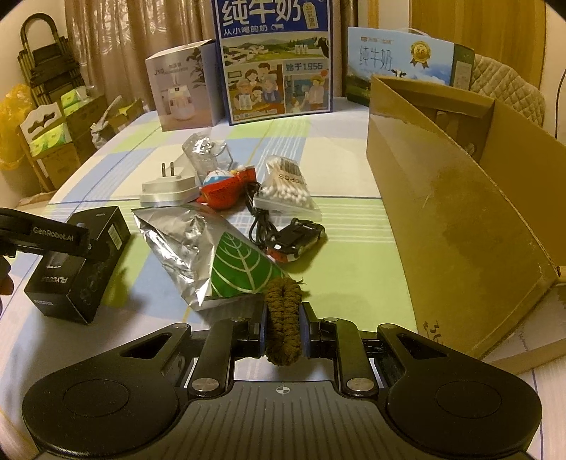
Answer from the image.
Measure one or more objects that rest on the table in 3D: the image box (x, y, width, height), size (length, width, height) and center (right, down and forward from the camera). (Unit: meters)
black toy car: [267, 218, 58, 45], [0.058, 0.030, 0.026], [0.012, 0.012, 0.241] m

